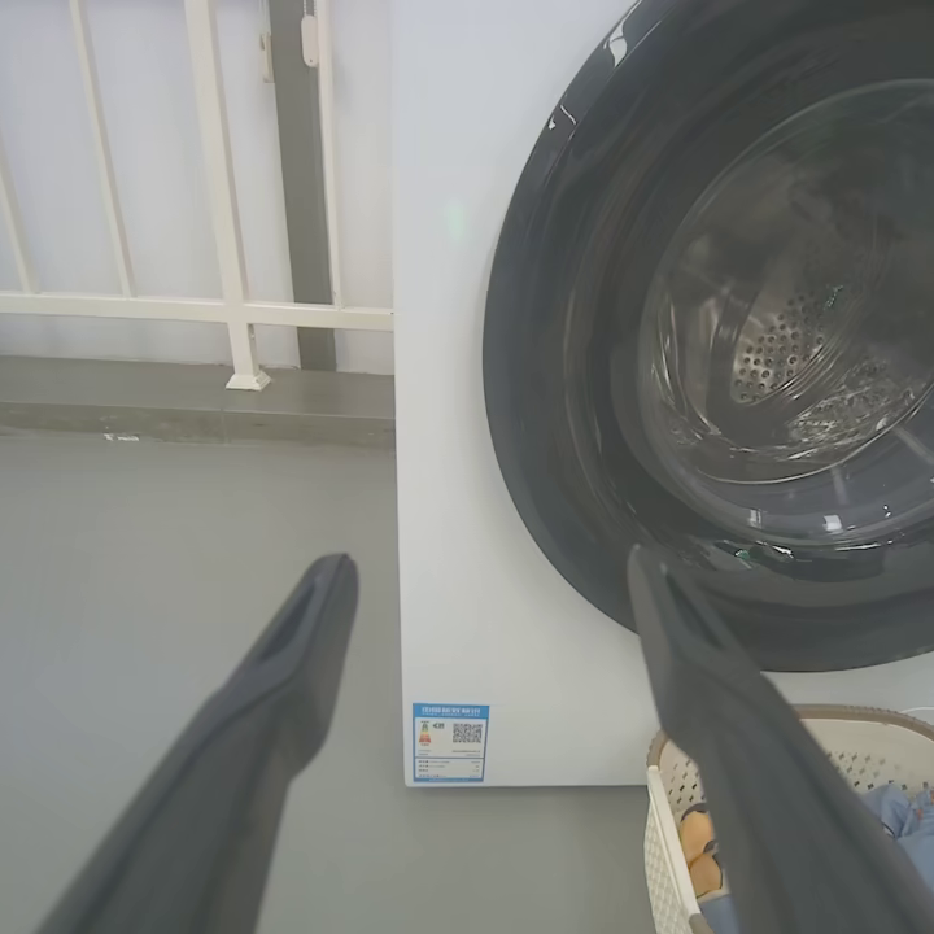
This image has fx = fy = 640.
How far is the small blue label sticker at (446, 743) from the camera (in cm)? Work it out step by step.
Real span ≈ 6.5 cm
Endpoints: (413, 743), (486, 745)
Apparent span = sqrt((486 - 413)^2 + (745 - 743)^2) = 73 px
Depth = focal length * real span / apparent span = 640 * 6.5 / 73 = 57.0 cm
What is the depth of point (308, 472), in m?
1.180
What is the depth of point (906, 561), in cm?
47.1
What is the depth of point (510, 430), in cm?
39.6
